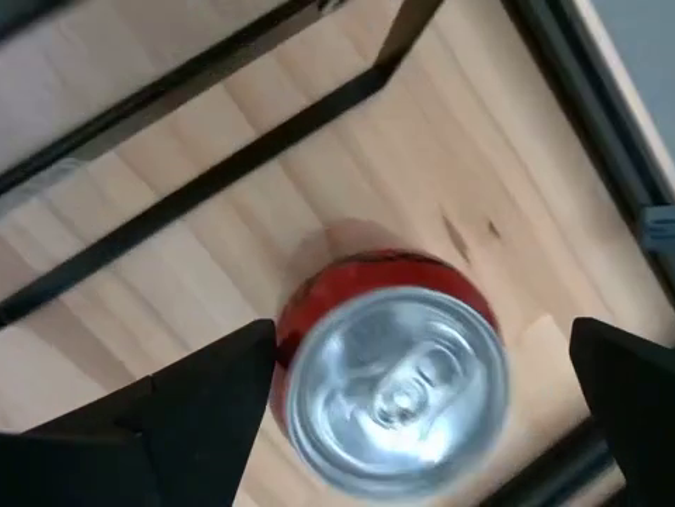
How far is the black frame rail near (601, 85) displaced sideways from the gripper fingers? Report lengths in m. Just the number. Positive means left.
-0.092

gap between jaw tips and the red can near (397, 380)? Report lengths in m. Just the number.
0.014

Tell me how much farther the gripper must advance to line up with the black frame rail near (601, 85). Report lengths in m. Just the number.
0.138

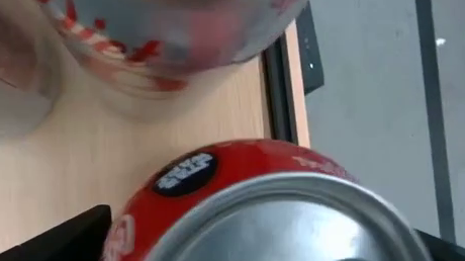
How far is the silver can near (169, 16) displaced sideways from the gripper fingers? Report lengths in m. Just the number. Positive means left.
0.015

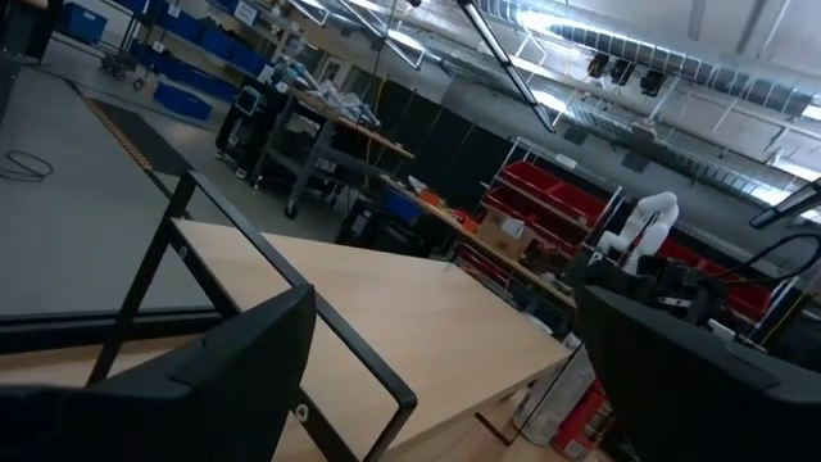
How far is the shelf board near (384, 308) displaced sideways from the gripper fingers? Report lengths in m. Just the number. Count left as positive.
0.033

